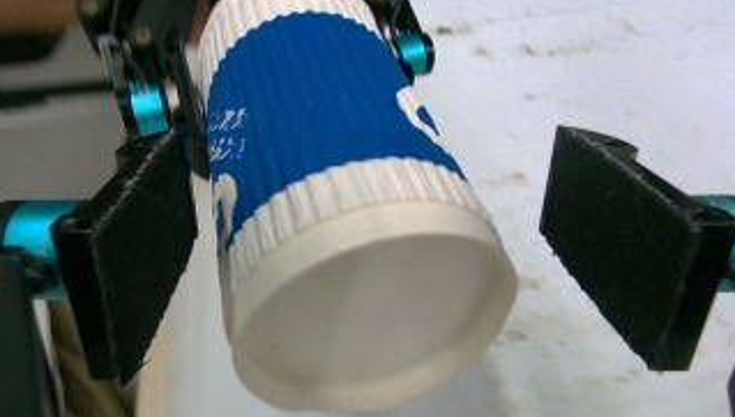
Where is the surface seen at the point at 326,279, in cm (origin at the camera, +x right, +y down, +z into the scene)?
(-0.8, 1.3, 9.0)

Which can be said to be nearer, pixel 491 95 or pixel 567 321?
pixel 567 321

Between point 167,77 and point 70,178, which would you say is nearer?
point 167,77

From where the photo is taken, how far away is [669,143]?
13.21 inches

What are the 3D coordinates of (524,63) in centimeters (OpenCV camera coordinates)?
(12.2, -11.4, 39.8)

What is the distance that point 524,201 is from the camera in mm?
300

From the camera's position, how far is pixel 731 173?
12.55 inches

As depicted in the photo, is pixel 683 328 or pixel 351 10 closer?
pixel 683 328

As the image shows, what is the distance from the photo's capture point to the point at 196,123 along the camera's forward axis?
0.147 m

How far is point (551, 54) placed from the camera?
1.334 feet

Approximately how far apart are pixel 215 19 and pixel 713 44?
1.409ft

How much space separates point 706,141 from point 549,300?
0.580 feet

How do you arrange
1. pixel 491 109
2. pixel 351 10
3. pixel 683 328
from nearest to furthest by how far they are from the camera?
pixel 683 328, pixel 351 10, pixel 491 109

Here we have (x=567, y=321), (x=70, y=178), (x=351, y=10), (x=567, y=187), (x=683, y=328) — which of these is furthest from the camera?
(x=70, y=178)

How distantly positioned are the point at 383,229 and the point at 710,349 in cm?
22.6

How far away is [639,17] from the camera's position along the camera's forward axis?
44.6 centimetres

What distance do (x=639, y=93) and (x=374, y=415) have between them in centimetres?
30.2

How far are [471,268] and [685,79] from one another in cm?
37.4

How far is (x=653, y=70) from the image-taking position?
0.393 meters

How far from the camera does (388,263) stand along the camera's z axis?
92 mm

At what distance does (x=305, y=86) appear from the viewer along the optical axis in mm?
113

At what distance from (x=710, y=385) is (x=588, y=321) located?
0.052 m

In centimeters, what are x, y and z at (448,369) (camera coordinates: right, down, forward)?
(1.8, 3.7, 11.9)
